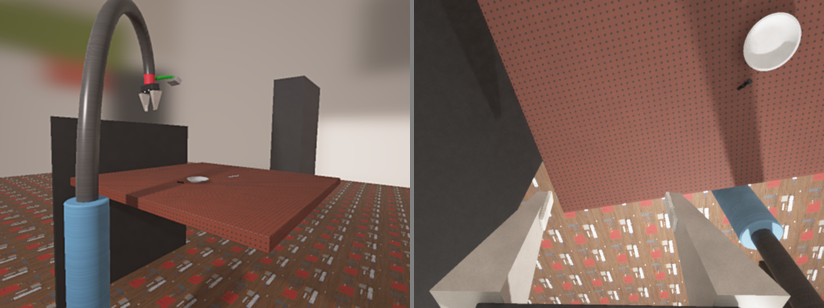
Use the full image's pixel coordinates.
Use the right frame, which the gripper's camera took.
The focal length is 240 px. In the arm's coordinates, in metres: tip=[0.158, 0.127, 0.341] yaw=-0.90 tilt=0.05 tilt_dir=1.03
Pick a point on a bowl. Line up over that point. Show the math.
Bowl: pixel (772, 42)
Spot straight below the gripper: (611, 91)
Offset right in the picture ≈ 0.237 m
Offset up in the picture ≈ 0.077 m
Picture right, in the arm's axes = (cos(yaw), sin(yaw)) = (cos(-0.90), sin(-0.90)) = (0.622, -0.783)
Picture up, in the arm's axes = (-sin(yaw), cos(yaw)) = (0.783, 0.622)
Move = offset right × picture right + offset up × picture up = 0.237 × (0.622, -0.783) + 0.077 × (0.783, 0.622) = (0.208, -0.138) m
New position = tip + move = (0.158, 0.127) + (0.208, -0.138) = (0.366, -0.011) m
Length of the move = √(0.208² + (-0.138)²) = 0.250 m
Already lined up (within 0.02 m)? 0.250 ≥ 0.02, so no
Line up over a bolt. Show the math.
Bolt: pixel (745, 84)
Spot straight below the gripper: (611, 91)
Offset right in the picture ≈ 0.213 m
Offset up in the picture ≈ 0.015 m
Picture right, in the arm's axes = (cos(yaw), sin(yaw)) = (cos(-0.90), sin(-0.90)) = (0.622, -0.783)
Picture up, in the arm's axes = (-sin(yaw), cos(yaw)) = (0.783, 0.622)
Move = offset right × picture right + offset up × picture up = 0.213 × (0.622, -0.783) + 0.015 × (0.783, 0.622) = (0.144, -0.157) m
New position = tip + move = (0.158, 0.127) + (0.144, -0.157) = (0.302, -0.030) m
Length of the move = √(0.144² + (-0.157)²) = 0.213 m
Already lined up (within 0.02 m)? 0.213 ≥ 0.02, so no
